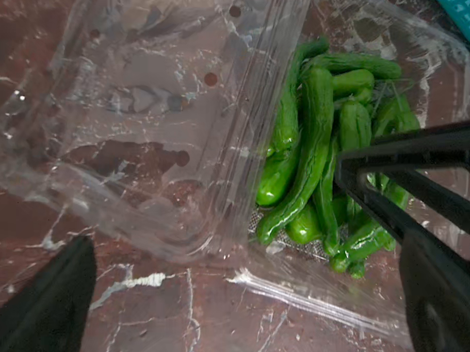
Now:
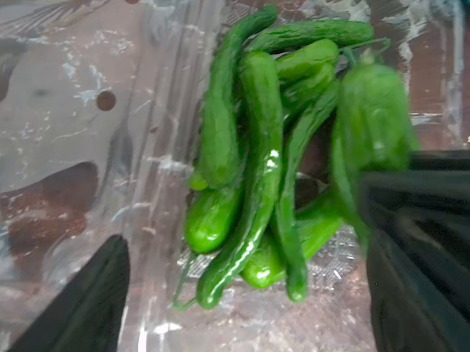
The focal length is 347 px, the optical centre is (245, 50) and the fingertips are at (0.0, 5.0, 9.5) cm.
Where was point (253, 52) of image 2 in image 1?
[314, 67]
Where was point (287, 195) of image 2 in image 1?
[328, 177]
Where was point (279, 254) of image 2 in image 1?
[317, 220]
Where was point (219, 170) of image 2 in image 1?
[284, 140]
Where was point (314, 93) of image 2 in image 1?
[359, 107]
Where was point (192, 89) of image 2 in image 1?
[263, 99]
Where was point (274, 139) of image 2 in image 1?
[325, 131]
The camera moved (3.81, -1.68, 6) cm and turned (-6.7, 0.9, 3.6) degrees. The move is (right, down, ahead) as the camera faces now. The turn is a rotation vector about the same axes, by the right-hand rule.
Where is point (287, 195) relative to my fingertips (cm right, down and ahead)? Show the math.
Same point in image 1: (328, 177)
Lens distortion: small
With the camera's turn undone = (328, 177) rotated by (6.7, -0.9, -3.6) degrees = (326, 127)
Disparity in y = 127 − 195 = -68 px
Pixels from centre = 127 − 50 = 77 px
Depth = (focal length × move down − pixels from centre × move ahead) ÷ disparity = (347 × (-1.68) − 77 × 6) ÷ (-68) = (-582.96 − 462) ÷ (-68) = -1044.96 ÷ (-68) = 15.4 cm
Right of the camera ≈ 1.8 cm
Down from the camera ≈ 6.0 cm
Offset = (right, down, depth) − fingertips = (1.8, 6.0, 15.4) − (0.0, 5.0, 9.5) = (1.8, 1.0, 5.9) cm
Between the fingers? no
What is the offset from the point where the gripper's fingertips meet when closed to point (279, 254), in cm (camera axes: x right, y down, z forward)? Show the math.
Same point in image 1: (317, 220)
Lens distortion: small
With the camera's turn undone = (317, 220) rotated by (6.7, -0.9, -3.6) degrees = (317, 167)
Disparity in y = 167 − 254 = -87 px
Pixels from centre = 167 − 50 = 117 px
Depth = (focal length × move down − pixels from centre × move ahead) ÷ disparity = (347 × (-1.68) − 117 × 6) ÷ (-87) = (-582.96 − 702) ÷ (-87) = -1284.96 ÷ (-87) = 14.8 cm
Right of the camera ≈ 1.4 cm
Down from the camera ≈ 8.2 cm
Offset = (right, down, depth) − fingertips = (1.4, 8.2, 14.8) − (0.0, 5.0, 9.5) = (1.4, 3.2, 5.3) cm
Between the fingers? no
